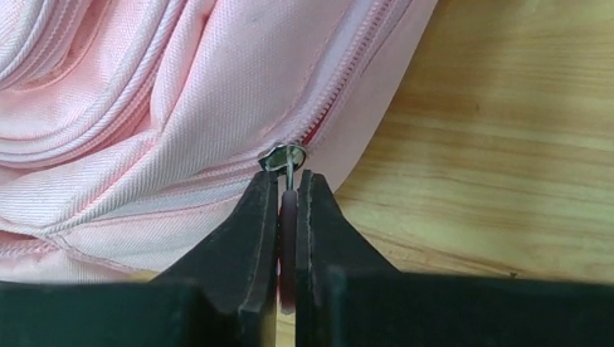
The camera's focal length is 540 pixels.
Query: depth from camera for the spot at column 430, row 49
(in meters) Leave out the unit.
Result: 0.211
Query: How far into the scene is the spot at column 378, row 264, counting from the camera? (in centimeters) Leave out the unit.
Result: 8.8
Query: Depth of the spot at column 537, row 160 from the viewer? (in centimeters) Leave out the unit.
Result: 19.8
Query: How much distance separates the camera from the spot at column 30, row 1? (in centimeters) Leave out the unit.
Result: 14.7
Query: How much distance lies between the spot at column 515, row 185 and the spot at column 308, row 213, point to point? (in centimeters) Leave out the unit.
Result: 11.8
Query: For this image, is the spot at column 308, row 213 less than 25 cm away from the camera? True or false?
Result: True.
